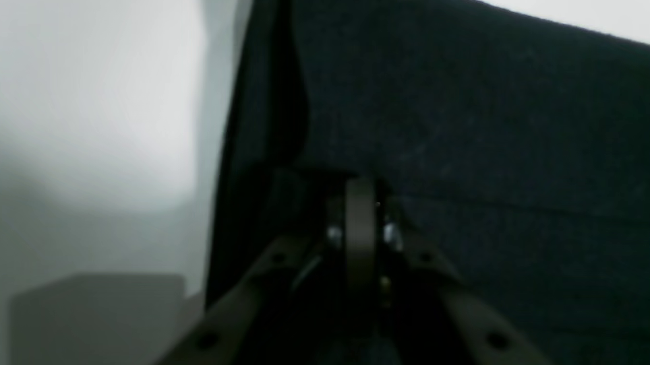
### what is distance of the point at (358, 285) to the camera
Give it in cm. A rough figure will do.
~10 centimetres

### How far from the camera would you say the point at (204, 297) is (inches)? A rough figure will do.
~5 inches

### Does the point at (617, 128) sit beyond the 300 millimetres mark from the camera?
no

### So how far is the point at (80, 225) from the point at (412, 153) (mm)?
~110 millimetres

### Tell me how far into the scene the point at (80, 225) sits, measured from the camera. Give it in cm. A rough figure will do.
~12 centimetres

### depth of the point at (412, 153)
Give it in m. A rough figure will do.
~0.12 metres

